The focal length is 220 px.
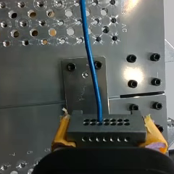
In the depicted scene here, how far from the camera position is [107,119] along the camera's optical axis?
0.120 metres

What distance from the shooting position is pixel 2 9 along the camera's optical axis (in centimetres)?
24.3

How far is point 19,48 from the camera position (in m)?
0.248

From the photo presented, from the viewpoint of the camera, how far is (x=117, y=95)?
0.860 feet

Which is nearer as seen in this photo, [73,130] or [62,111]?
[73,130]

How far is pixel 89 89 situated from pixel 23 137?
0.309 ft

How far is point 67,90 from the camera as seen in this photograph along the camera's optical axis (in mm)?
252

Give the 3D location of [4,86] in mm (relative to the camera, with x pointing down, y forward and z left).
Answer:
(0, 250, 91)

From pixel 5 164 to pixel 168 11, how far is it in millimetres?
282

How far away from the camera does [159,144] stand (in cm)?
10.8

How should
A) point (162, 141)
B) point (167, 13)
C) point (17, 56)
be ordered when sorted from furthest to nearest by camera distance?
point (167, 13), point (17, 56), point (162, 141)

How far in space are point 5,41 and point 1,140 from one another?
0.111m

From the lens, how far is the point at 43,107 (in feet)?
0.839

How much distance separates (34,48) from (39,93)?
0.051 metres

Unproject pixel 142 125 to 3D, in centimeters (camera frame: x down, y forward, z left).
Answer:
(2.0, 11.2, -2.9)

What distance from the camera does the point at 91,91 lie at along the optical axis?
25.4 centimetres

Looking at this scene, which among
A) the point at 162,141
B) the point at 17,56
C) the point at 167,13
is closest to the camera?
the point at 162,141

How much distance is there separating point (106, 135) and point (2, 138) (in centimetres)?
18.3

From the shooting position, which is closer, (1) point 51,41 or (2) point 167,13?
(1) point 51,41

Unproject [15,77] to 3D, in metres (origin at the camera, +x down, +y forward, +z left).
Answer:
(-0.011, 0.250, 0.079)

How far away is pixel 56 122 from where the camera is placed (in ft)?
0.849

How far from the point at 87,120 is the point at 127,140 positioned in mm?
25

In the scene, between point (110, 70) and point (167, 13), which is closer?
point (110, 70)
